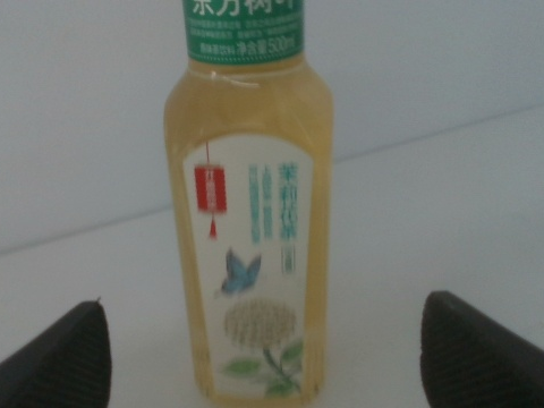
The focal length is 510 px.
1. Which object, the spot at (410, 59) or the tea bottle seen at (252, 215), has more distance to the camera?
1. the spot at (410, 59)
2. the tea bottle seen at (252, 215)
1. the spot at (410, 59)
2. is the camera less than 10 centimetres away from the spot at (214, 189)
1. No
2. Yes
1. No
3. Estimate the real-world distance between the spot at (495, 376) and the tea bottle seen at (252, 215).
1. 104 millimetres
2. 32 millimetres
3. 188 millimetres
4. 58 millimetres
1. 104 millimetres
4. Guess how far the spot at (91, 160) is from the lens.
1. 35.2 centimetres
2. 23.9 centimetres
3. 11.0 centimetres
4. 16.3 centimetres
1. 35.2 centimetres
